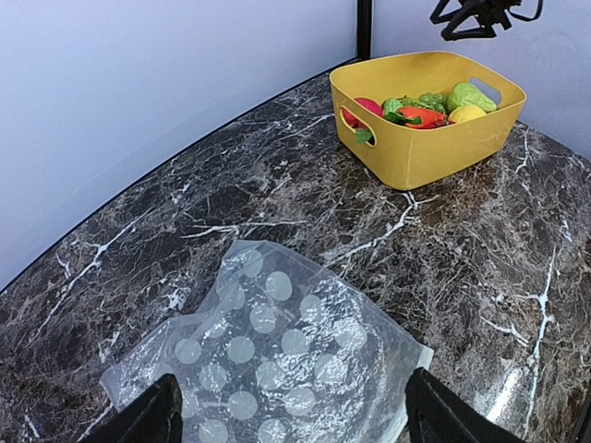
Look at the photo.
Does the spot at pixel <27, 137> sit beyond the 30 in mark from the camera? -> No
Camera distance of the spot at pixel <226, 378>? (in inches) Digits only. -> 11.4
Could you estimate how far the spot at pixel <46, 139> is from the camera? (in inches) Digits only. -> 14.7
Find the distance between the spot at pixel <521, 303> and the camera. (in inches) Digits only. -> 11.8
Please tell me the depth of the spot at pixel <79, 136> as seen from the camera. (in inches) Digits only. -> 16.3
